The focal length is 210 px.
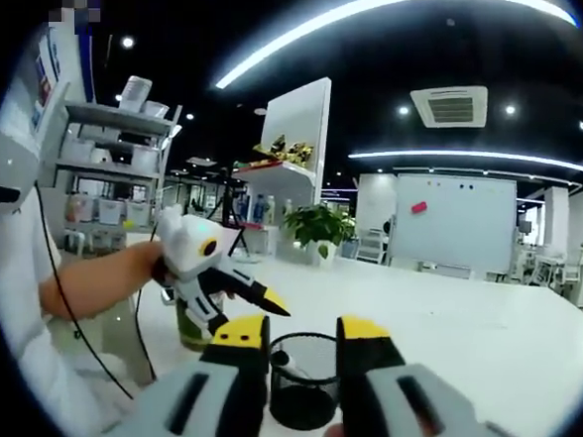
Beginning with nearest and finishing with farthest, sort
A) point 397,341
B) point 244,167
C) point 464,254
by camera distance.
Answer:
point 397,341
point 464,254
point 244,167

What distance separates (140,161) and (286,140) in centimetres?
151.0

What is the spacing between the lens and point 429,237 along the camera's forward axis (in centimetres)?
114.8

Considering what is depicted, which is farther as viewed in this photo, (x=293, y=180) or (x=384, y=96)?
(x=384, y=96)

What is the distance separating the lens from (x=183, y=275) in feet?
0.730

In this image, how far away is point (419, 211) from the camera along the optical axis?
3.942 feet

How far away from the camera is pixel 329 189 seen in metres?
5.536

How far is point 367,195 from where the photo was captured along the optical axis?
5218 millimetres

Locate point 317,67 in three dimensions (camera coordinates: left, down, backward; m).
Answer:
(-0.311, -1.991, -2.217)

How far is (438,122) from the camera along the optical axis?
2029 millimetres

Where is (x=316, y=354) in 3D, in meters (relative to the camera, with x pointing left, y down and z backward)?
(-0.027, 0.162, -0.209)

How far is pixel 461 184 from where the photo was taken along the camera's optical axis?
99.5 centimetres

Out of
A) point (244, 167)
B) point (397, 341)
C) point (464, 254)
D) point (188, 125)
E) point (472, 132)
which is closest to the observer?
point (397, 341)

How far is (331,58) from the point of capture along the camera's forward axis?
200.0cm

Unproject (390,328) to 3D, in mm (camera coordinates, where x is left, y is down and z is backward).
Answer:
(-222, 255, -393)

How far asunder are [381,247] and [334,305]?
121.28 inches

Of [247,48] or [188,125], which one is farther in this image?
[188,125]

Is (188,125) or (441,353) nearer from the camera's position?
(441,353)

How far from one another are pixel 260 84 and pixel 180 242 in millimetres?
3257

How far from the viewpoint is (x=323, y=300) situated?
0.573m

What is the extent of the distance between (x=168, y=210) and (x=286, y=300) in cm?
43.1

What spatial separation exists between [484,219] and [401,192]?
0.632 meters

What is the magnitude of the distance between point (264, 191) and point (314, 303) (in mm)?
1197
